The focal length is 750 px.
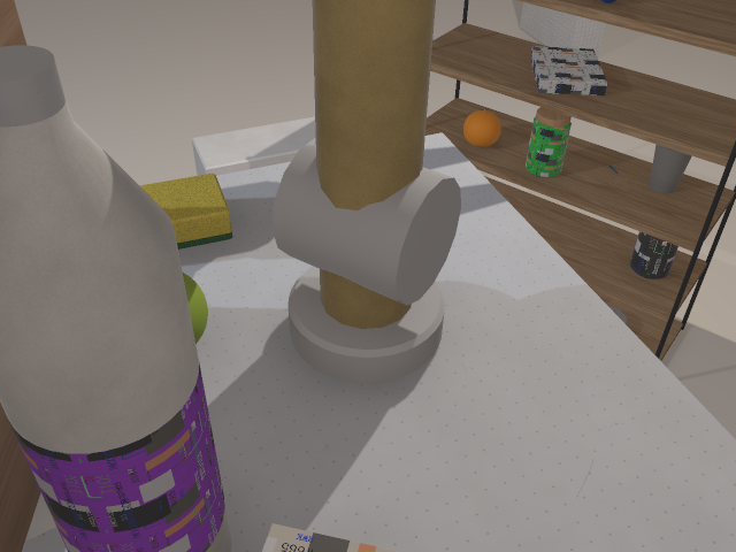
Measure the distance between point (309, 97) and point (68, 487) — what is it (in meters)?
2.424

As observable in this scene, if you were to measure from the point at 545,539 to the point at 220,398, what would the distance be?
0.244 m

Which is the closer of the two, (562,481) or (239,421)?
(562,481)

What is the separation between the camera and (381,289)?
1.647 ft

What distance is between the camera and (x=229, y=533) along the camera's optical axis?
449 millimetres

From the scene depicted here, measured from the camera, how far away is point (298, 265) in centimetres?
66.5

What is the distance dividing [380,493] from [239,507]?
90 millimetres

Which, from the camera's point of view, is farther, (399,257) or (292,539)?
(399,257)

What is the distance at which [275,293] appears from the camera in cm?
63.5

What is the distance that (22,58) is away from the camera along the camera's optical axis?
0.841ft

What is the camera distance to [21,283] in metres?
0.267

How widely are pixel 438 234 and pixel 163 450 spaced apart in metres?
0.255

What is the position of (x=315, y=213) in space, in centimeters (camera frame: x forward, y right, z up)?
(49.9, -3.5, 4.2)

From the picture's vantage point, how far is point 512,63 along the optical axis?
1.536 m

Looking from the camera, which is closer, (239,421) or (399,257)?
(399,257)

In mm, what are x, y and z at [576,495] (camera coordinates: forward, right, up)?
(488, 136, -143)

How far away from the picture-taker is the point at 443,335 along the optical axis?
600 millimetres
